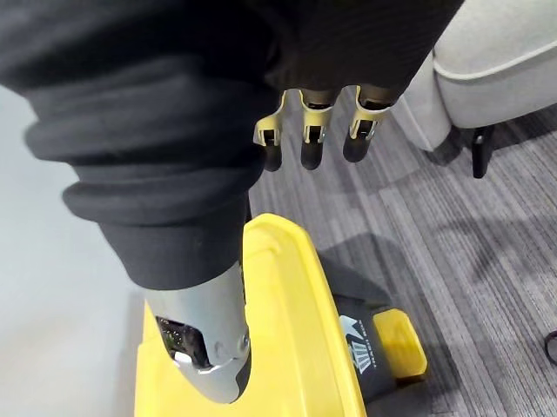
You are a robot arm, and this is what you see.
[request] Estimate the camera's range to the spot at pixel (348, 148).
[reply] around 17.0 cm
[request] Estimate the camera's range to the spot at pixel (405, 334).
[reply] around 53.6 cm
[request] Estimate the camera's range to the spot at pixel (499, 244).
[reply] around 51.2 cm
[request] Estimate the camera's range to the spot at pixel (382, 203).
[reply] around 69.5 cm
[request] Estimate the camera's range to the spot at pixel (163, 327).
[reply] around 6.4 cm
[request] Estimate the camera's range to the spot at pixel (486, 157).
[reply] around 54.9 cm
